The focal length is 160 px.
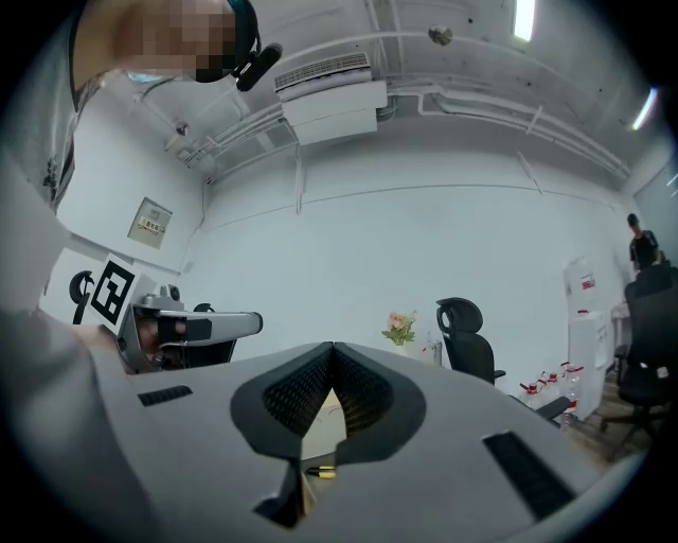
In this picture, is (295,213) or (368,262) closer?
(368,262)

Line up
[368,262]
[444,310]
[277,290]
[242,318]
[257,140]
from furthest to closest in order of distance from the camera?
[257,140]
[277,290]
[368,262]
[444,310]
[242,318]

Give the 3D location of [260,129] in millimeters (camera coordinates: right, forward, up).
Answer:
(-955, 1531, 1672)

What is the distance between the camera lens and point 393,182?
135.9 centimetres

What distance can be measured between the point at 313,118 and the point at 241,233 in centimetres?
147.0

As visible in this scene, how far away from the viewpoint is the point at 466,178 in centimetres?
117.9

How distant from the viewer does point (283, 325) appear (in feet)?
4.013

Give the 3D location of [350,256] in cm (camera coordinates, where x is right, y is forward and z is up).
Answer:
(10.4, 125.4, 6.4)

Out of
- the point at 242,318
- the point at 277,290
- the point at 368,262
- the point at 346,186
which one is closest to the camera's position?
the point at 242,318

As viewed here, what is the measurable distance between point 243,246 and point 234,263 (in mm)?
207

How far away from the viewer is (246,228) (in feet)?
5.489

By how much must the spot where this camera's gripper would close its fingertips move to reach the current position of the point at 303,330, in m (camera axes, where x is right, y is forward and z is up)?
(-0.251, 1.064, -0.458)

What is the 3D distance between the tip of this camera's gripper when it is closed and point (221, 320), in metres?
0.109

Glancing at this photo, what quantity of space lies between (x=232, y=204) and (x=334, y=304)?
6.416ft

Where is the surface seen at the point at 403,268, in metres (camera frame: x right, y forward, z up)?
(0.483, 1.117, -0.034)

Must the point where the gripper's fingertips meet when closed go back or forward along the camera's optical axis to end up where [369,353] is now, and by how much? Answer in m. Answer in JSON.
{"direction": "back", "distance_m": 0.018}

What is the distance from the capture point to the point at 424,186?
1.268 metres

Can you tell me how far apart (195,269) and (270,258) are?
1.333 metres

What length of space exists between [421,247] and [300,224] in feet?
3.528

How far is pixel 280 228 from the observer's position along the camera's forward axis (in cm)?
152.6

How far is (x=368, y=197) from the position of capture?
1374mm

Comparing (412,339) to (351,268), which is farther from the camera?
(351,268)

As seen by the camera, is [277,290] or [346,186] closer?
[277,290]

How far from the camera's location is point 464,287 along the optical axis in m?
0.958

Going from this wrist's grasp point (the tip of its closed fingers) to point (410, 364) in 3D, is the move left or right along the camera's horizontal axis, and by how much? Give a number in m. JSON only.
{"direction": "right", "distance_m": 0.045}

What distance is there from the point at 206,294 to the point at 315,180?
1.820m

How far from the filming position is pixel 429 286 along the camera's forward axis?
1031 millimetres
